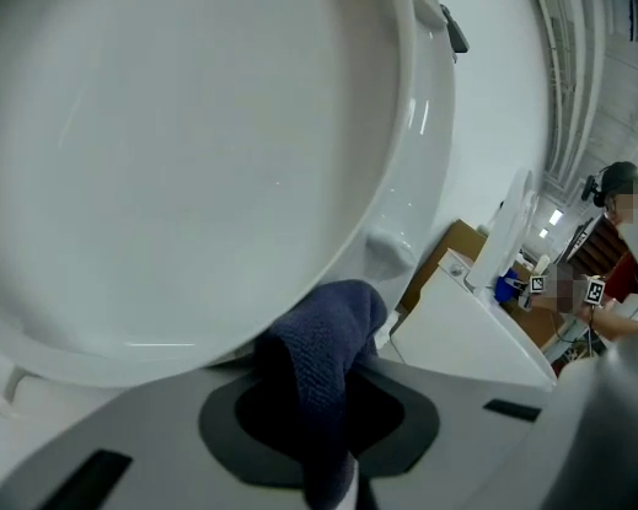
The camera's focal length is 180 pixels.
Prompt: Estimate the camera's range to the spot at pixel (476, 221). Use mm. Tell me briefly.
Response: Roughly 1112 millimetres.

Prompt: How much further away from here is the spot at pixel (476, 226) than the spot at pixel (480, 313) (mm)? Tell me briefly.
Response: The spot at pixel (476, 226) is 649 millimetres farther back.

Prompt: So how far away from us is the spot at pixel (416, 325) in this picture (mm)? Tell me briefly.
Response: Roughly 728 millimetres.

Prompt: How do the spot at pixel (471, 322) and the spot at pixel (470, 214) compare, which is closer to the camera? Tell me briefly.
Response: The spot at pixel (471, 322), by the look of it.

Prompt: Looking at this photo, what's the depth of the spot at pixel (484, 283) (mm)? Tell me briefly.
Response: 522 millimetres.

